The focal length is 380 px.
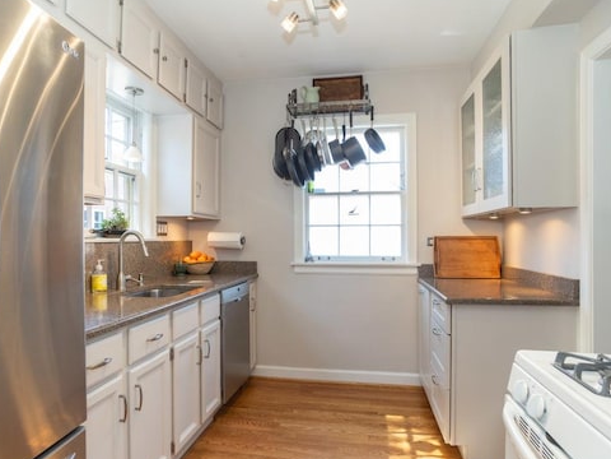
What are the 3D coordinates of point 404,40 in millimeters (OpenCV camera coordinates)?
(693, -1340, 2786)

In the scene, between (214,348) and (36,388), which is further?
(214,348)

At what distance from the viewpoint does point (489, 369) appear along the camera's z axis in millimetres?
2051

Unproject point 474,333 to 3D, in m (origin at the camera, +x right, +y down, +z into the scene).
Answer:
(0.89, 0.55, 2.06)

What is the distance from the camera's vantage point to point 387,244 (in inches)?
130

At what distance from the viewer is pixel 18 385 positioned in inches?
33.0

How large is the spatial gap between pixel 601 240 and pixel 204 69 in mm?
2859

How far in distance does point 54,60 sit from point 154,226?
82.3 inches

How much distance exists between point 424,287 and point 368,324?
644 millimetres

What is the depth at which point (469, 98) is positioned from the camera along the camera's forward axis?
284 cm

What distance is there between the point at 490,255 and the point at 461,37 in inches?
62.5

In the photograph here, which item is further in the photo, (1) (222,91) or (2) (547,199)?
(1) (222,91)

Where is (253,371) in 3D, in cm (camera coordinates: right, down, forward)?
(-46, 126, 334)

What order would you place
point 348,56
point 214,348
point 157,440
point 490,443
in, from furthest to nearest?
point 348,56 > point 214,348 > point 490,443 > point 157,440

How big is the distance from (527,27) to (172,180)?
7.95 feet

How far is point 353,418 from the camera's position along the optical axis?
258 cm

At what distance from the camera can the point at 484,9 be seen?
2440 millimetres

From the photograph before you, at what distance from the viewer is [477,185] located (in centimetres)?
264

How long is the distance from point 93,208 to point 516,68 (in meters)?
2.54

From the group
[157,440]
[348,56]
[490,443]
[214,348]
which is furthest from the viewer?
[348,56]

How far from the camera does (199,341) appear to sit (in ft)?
7.24

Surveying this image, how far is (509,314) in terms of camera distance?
2.03 meters

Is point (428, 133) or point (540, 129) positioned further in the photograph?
point (428, 133)
